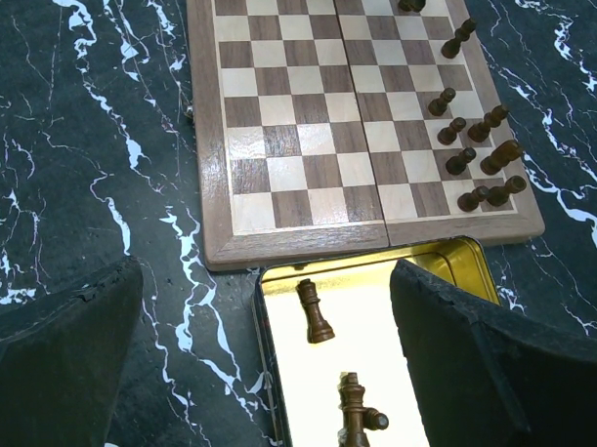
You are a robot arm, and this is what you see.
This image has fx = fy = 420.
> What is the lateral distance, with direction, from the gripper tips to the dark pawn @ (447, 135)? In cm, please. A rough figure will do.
16 cm right
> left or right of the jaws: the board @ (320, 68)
Right
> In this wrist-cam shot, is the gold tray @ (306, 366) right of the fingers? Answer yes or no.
Yes
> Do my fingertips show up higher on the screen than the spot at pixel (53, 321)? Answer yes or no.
Yes
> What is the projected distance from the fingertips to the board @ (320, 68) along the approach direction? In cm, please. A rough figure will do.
27 cm
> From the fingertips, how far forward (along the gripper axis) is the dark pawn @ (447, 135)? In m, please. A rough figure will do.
0.21 m
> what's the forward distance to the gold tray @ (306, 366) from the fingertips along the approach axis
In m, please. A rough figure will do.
0.03 m
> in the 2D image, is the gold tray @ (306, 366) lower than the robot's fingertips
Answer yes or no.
Yes
